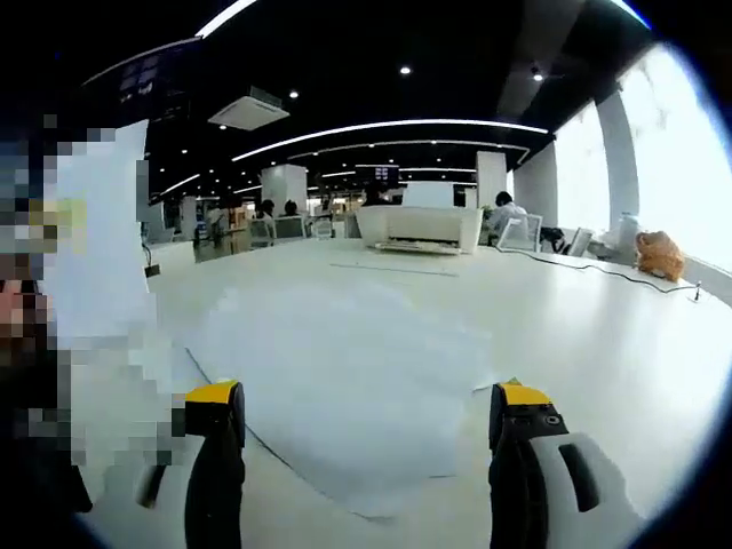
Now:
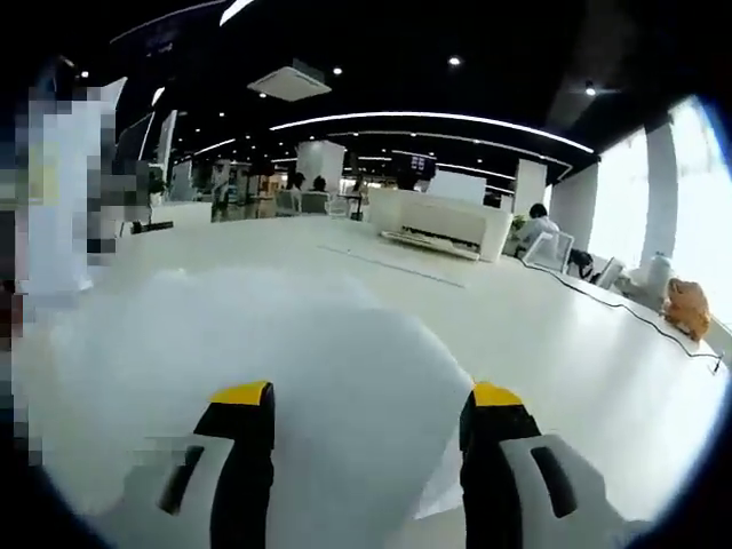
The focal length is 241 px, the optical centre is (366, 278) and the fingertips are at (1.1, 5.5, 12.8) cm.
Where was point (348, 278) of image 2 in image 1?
[361, 287]
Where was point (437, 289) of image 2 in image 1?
[437, 281]
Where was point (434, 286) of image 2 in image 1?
[434, 279]
